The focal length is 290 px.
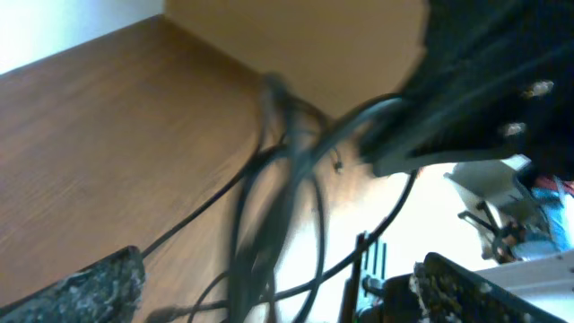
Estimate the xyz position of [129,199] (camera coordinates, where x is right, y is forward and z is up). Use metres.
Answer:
(-0.257, 0.472, -0.061)

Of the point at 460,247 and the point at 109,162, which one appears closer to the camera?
the point at 109,162

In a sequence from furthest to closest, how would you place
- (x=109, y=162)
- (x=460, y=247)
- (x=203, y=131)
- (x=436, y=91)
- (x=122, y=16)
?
(x=460, y=247)
(x=122, y=16)
(x=203, y=131)
(x=109, y=162)
(x=436, y=91)

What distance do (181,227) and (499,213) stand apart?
2.973 m

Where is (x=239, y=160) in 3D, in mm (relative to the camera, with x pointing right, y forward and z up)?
(-104, 624, 4)

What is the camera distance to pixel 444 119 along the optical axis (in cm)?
10.2

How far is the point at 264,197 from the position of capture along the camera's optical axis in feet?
1.934

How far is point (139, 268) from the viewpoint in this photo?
94 mm

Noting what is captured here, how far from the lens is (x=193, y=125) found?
0.631m

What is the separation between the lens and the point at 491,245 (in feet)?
7.299

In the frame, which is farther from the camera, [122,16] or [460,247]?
[460,247]

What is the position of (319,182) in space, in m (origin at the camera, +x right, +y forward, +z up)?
(0.075, 0.687, -0.048)

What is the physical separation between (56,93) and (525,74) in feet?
2.230

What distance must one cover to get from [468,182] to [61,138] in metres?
2.884

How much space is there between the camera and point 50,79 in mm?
550

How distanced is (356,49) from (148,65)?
0.514 metres

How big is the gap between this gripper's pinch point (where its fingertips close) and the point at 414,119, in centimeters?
6.7

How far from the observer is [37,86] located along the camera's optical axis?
20.80 inches

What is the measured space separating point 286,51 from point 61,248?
0.670m

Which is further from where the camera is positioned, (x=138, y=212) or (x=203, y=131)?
(x=203, y=131)

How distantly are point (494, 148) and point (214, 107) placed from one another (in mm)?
641

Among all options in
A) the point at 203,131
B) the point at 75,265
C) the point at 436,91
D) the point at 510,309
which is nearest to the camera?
the point at 510,309

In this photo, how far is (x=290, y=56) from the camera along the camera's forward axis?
2.672 ft

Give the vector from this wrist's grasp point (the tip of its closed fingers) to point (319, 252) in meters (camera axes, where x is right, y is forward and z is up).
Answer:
(0.063, 0.465, -0.140)

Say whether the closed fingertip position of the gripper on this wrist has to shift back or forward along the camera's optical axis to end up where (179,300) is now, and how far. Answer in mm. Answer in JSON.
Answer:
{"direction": "forward", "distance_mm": 318}

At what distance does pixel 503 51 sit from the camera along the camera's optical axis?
0.093 m

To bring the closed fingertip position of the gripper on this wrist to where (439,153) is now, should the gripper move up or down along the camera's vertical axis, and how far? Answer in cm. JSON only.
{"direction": "up", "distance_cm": 3.7}
